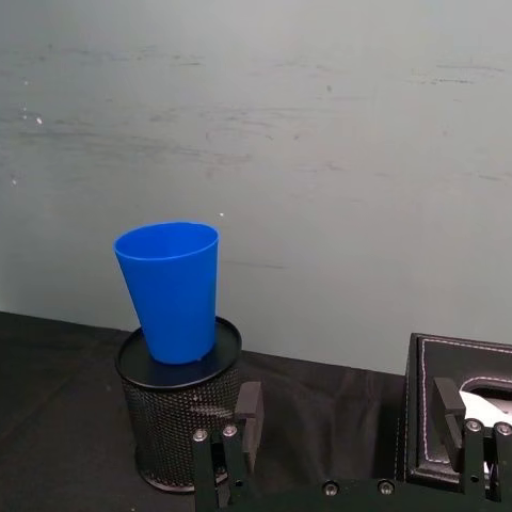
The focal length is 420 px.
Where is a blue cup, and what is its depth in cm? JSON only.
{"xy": [169, 260], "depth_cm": 23.7}
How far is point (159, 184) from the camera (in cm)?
72.2
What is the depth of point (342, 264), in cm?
71.8
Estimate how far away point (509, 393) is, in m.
0.270
